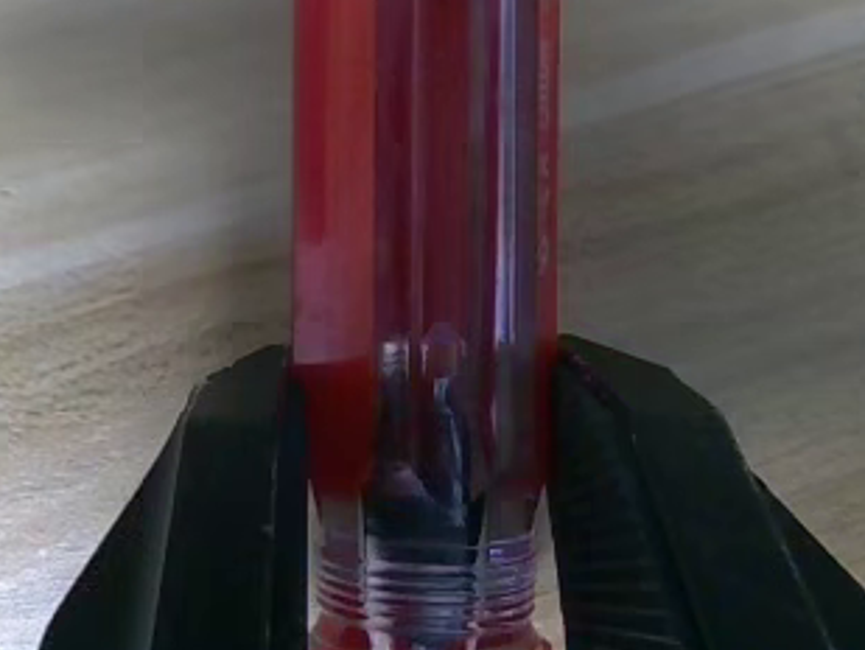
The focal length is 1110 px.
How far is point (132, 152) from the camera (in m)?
0.109
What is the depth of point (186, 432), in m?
0.080
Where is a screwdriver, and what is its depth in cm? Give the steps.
Pixel: (424, 275)
Opposite edges: (295, 325), (555, 327)
Apparent size = sqrt((555 - 295)^2 + (327 - 325)^2) = 260 px
Real size: about 2.2 cm
Depth = focal length * real size / apparent size = 1110 * 2.2 / 260 = 9.4 cm
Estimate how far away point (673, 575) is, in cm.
6.6
